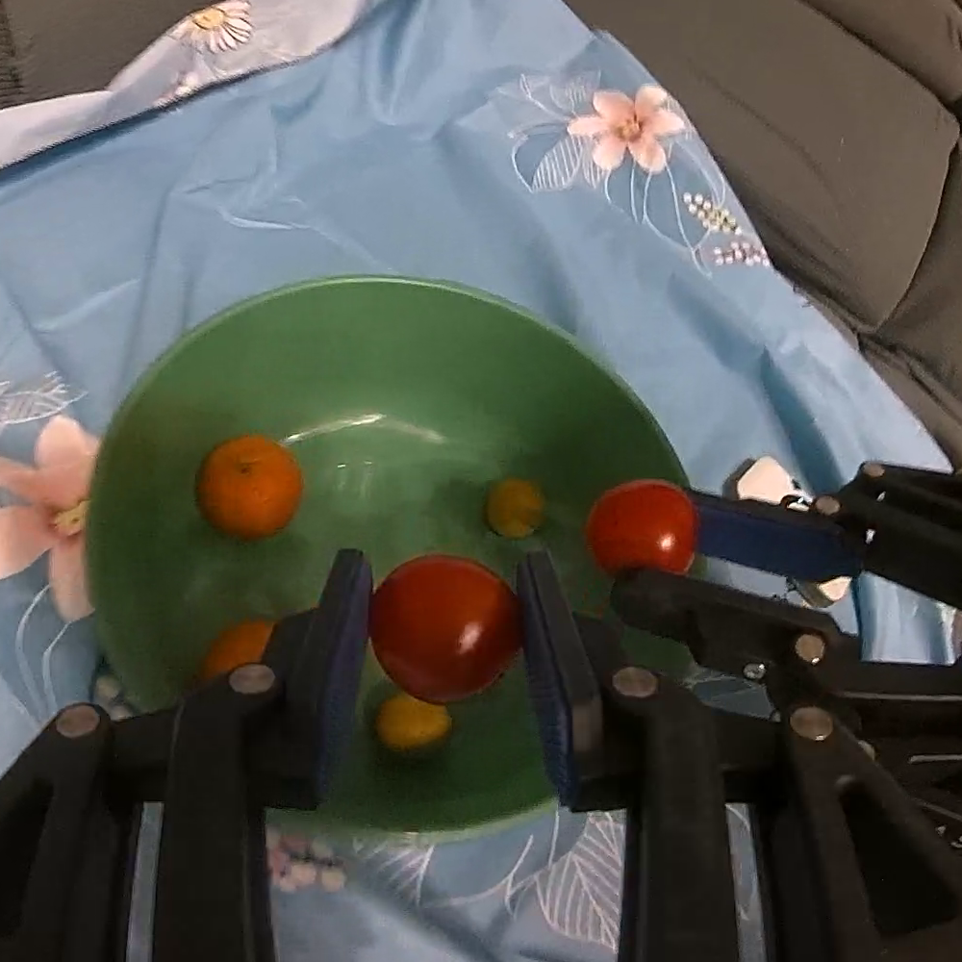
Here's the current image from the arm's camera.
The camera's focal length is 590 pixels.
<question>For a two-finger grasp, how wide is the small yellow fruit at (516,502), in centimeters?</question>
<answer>2.6 cm.</answer>
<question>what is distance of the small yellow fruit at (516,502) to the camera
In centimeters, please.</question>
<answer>25.5 cm.</answer>
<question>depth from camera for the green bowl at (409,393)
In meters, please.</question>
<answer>0.271 m.</answer>
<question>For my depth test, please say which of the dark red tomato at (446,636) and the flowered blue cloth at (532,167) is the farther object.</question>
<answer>The flowered blue cloth.</answer>
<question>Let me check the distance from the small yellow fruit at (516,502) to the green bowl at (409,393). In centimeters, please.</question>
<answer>7.0 cm.</answer>
